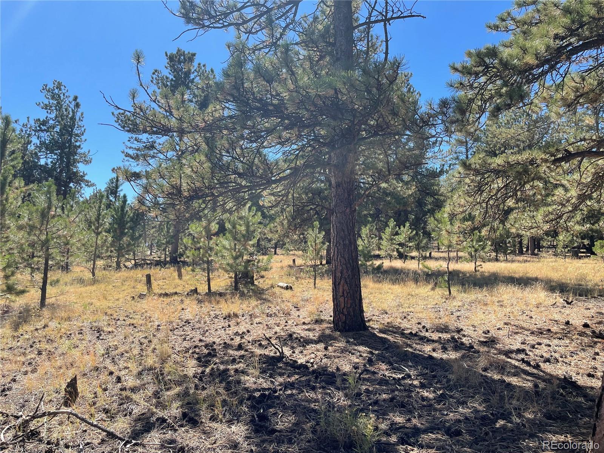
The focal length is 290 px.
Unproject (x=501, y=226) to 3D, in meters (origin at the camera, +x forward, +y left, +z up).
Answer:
(7.63, -5.23, 0.00)

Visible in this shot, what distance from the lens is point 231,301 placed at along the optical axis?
900 centimetres

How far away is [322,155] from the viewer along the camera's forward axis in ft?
16.4

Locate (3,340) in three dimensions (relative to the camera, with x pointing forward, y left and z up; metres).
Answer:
(5.95, 6.11, -2.33)

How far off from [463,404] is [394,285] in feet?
27.8

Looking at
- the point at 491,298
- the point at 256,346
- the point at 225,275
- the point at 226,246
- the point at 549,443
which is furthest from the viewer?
the point at 225,275

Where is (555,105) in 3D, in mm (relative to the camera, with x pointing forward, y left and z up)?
(4820, -4199, 1998)

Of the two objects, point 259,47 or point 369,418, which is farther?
point 259,47

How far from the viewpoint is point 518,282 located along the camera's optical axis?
38.5 feet

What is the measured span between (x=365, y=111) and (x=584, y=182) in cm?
407

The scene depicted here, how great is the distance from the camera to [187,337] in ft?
18.5

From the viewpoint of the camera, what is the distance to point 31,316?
7777 mm

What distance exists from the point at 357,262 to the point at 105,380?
4.25 m

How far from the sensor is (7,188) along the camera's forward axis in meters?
10.3

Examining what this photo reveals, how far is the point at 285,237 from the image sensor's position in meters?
13.2

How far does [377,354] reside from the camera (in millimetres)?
4504

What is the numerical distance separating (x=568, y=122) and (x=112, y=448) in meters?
8.71

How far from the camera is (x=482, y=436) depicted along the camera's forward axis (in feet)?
8.43

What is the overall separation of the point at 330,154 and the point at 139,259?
2086cm

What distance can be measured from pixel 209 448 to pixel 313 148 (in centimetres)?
418

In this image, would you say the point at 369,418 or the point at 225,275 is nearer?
the point at 369,418

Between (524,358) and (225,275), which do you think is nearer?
(524,358)

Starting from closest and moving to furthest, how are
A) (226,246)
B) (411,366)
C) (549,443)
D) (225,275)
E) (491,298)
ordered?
(549,443) → (411,366) → (491,298) → (226,246) → (225,275)
